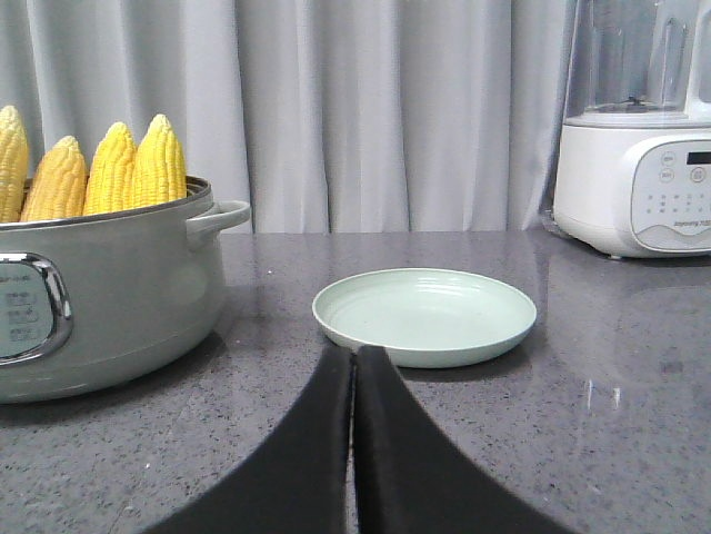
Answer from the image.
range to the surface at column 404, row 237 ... 85 cm.
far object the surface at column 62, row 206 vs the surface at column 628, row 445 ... The surface at column 62, row 206.
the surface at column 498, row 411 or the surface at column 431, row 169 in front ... The surface at column 498, row 411.
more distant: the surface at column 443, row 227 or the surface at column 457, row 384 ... The surface at column 443, row 227.
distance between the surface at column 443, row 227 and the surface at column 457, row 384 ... 50 cm.
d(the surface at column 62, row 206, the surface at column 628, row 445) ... 47 cm.
